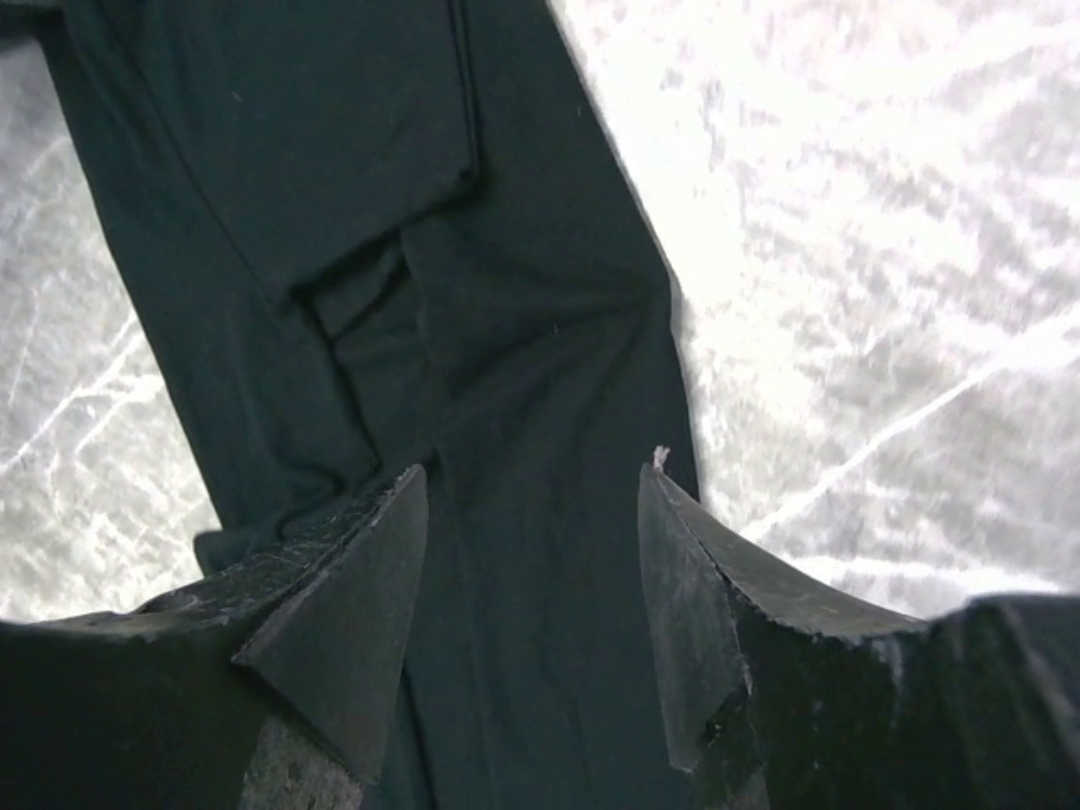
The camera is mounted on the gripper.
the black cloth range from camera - 32.5 centimeters
